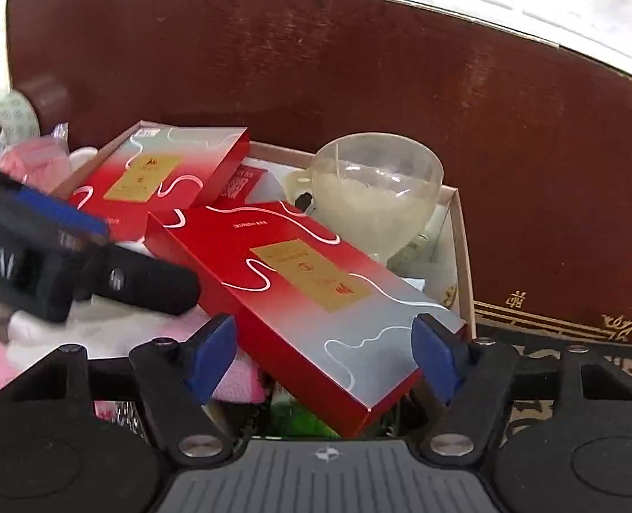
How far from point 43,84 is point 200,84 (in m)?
0.19

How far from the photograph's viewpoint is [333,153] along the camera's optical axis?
0.26 meters

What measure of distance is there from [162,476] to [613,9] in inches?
14.22

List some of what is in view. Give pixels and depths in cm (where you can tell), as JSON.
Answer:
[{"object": "glass cup", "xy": [379, 187]}, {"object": "shallow tray", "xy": [464, 249], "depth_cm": 24.3}]

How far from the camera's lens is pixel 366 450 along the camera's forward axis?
0.06m

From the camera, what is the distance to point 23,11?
0.947ft

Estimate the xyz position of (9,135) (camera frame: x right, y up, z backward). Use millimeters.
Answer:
(-306, 112, -329)

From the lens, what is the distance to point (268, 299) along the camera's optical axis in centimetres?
16.8

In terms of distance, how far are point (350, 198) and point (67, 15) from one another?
0.987ft

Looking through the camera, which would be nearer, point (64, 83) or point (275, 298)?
point (275, 298)

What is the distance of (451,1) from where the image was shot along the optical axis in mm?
249

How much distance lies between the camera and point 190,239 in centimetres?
18.4

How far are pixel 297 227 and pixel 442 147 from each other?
13.3 centimetres

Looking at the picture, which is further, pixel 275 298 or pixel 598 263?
pixel 598 263

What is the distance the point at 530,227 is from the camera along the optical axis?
12.12 inches

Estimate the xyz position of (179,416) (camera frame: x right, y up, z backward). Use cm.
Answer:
(-2.3, -2.8, -6.7)

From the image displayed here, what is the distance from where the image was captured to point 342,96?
28.5 centimetres

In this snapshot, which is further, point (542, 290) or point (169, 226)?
point (542, 290)
